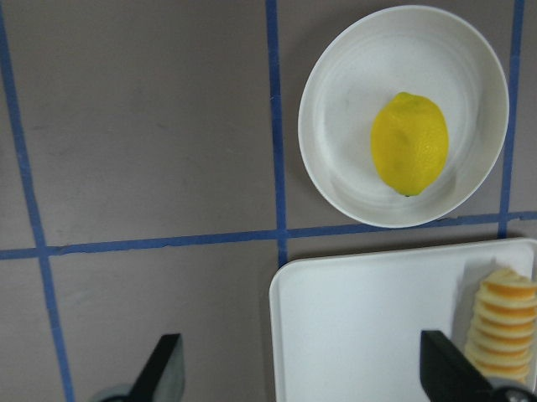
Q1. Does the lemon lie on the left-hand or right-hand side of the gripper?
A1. right

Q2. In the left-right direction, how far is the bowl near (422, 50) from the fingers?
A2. right: 12.9 centimetres

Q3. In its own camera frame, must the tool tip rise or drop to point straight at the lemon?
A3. up

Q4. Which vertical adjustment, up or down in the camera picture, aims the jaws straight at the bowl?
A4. up

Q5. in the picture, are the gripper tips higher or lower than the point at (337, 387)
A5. higher

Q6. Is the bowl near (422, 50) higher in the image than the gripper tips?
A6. yes

